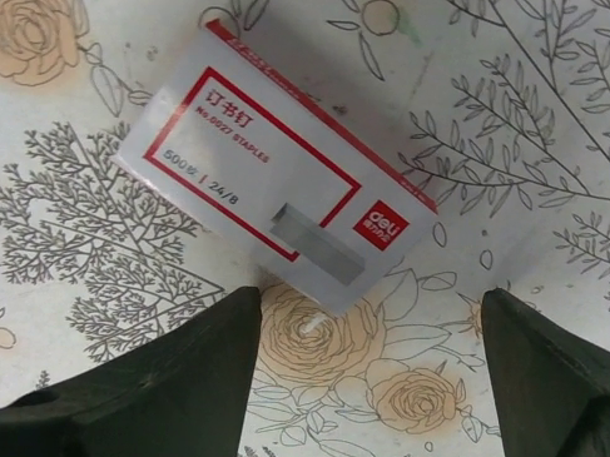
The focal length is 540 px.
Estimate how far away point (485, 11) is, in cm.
12.1
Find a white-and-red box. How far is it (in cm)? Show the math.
Location: (241, 150)
Edge pixels: (162, 88), (384, 273)
Size in the image = √((384 − 162)² + (273 − 88)²) = 289 px
Real size ≈ 6.7 cm
Depth = focal length × real size / size in the image = 540 × 6.7 / 289 = 12.5 cm
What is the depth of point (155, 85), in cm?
12.6
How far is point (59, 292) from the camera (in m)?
0.150
